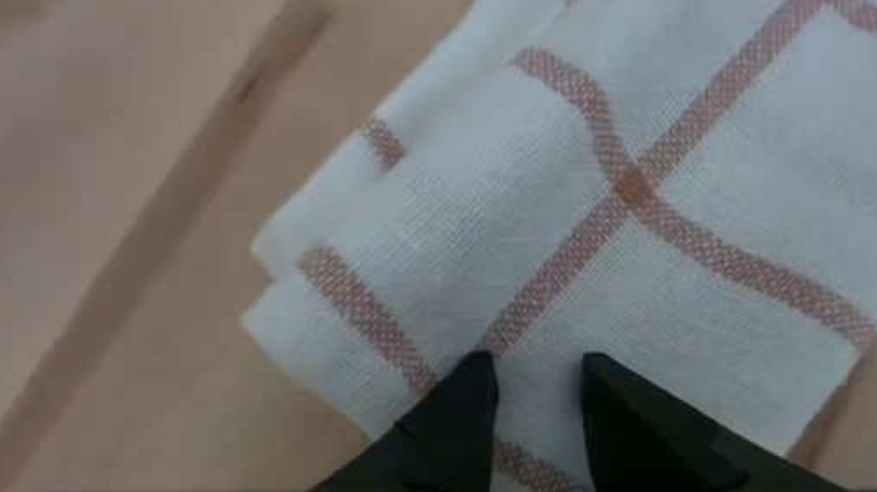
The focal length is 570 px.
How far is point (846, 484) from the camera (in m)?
0.116
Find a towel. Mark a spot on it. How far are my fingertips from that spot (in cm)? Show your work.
Where the fingertips would meet: pixel (542, 386), depth ≈ 11.0 cm
Towel: pixel (662, 178), depth ≈ 11.1 cm
Ahead = object depth - fingertip depth = 11.1 - 11.0 = 0.1 cm
Right of the fingertips ≈ 2.4 cm
Down from the fingertips ≈ -4.1 cm
Distance = sqrt(ahead^2 + right^2 + down^2) = sqrt(0.1^2 + 2.4^2 + (-4.1)^2) = 4.8 cm
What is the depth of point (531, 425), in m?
0.107
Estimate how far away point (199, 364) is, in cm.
11.5
